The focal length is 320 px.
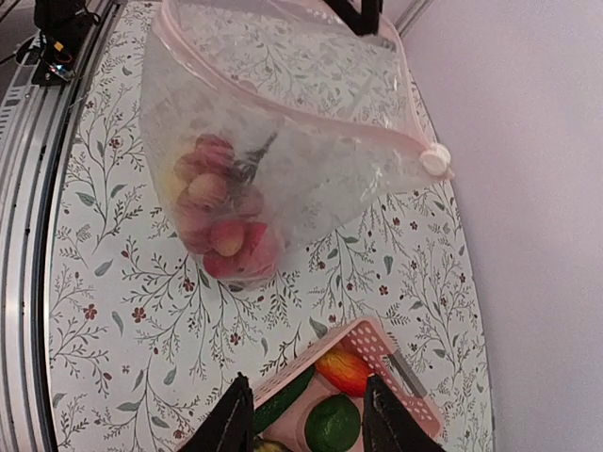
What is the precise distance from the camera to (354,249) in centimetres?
48.7

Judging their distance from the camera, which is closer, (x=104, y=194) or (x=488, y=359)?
(x=104, y=194)

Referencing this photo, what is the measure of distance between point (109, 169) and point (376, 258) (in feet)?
1.38

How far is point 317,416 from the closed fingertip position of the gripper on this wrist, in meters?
0.30

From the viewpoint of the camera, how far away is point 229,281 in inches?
14.92

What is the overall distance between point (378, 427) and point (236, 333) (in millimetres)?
335

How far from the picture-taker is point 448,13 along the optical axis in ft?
1.95

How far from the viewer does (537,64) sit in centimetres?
42.1

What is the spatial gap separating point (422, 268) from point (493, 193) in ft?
0.70

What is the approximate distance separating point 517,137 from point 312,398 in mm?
554

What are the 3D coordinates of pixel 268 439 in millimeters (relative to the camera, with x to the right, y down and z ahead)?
(-40, 247, 310)

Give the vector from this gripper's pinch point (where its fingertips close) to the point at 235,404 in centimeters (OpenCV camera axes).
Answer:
(-1.9, -0.5, -2.0)

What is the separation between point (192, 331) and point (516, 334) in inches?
21.61

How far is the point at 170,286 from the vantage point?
36.9cm

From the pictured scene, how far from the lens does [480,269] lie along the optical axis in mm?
573

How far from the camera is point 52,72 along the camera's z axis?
0.38m

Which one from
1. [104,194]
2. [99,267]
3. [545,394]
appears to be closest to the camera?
[99,267]

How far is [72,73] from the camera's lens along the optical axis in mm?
399

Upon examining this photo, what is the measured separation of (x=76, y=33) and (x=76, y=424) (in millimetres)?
601

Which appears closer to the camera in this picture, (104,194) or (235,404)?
(235,404)

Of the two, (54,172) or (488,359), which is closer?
(54,172)

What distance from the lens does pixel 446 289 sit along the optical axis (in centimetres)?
52.9

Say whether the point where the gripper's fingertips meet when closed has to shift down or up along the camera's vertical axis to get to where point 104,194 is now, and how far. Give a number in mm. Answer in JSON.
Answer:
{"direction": "up", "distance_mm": 92}

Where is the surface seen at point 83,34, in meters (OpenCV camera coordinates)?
(-0.406, -0.350, 0.424)

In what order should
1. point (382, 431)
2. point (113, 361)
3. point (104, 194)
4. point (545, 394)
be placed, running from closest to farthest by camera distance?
point (382, 431)
point (113, 361)
point (104, 194)
point (545, 394)

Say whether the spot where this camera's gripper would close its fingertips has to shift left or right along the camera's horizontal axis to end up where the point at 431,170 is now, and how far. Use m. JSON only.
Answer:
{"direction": "right", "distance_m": 0.069}

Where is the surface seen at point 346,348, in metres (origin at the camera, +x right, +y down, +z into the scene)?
(0.057, 0.166, 0.402)
